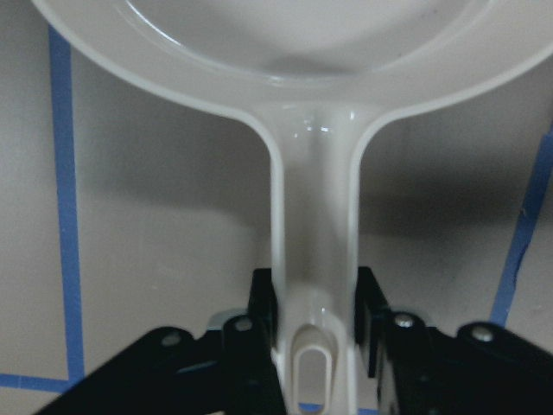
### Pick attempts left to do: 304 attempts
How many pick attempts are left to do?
304 attempts

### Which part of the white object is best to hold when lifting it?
Its long, narrow handle

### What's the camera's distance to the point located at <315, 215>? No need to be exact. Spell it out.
sixteen centimetres

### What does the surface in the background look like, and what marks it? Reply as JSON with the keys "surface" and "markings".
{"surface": "plain, pale grey", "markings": "strips of blue tape"}

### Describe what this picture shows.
A black gripper is around the slotted handle of a glossy white pan-like object, above a pale surface marked with blue tape.

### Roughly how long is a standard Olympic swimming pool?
An Olympic swimming pool is 50 metres long.

